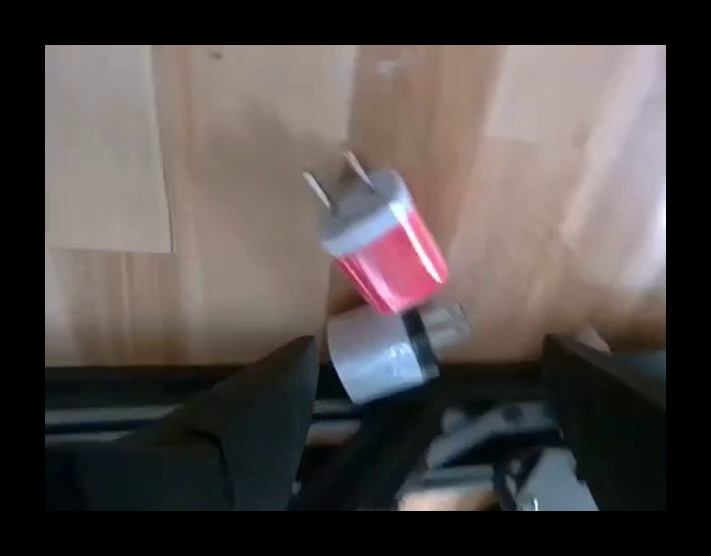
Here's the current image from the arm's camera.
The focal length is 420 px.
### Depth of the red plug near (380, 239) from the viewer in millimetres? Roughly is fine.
120 mm.

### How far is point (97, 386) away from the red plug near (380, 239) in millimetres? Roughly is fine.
117 mm.

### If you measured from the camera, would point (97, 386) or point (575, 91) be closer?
Point (575, 91).

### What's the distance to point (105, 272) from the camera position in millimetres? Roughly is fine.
146 mm.

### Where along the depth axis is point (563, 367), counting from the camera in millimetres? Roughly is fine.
90 mm.

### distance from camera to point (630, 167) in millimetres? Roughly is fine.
147 mm.

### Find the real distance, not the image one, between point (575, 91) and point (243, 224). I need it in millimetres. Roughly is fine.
118 mm.

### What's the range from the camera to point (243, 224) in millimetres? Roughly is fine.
142 mm.

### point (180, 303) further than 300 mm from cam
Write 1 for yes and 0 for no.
0

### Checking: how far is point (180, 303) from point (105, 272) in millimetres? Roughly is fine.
25 mm.

